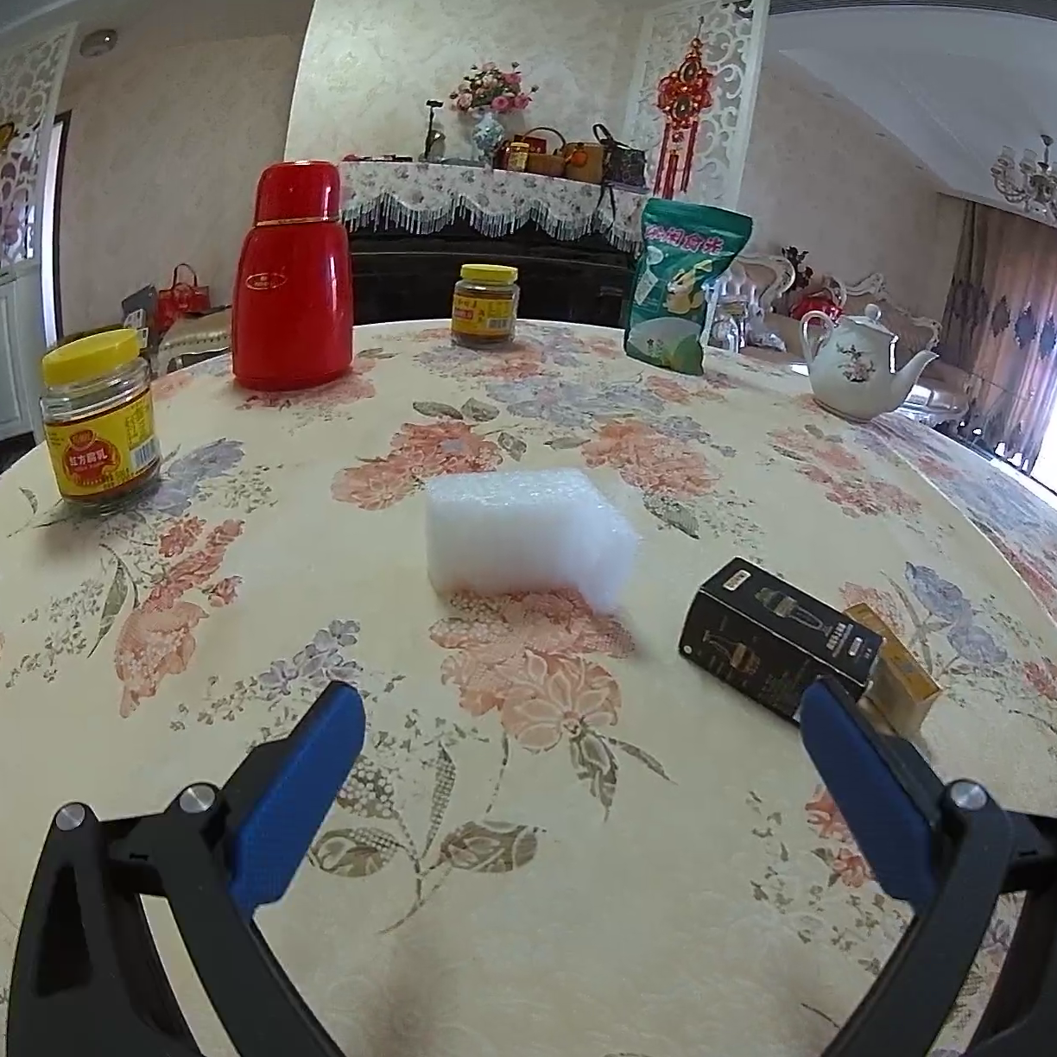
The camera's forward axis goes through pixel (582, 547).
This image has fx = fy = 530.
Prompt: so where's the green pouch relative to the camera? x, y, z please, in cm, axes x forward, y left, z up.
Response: (65.1, -14.0, 33.4)

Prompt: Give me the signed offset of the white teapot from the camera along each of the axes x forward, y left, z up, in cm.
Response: (63.5, -37.6, 23.5)

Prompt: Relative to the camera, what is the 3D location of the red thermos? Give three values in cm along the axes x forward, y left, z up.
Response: (41.1, 28.0, 24.7)

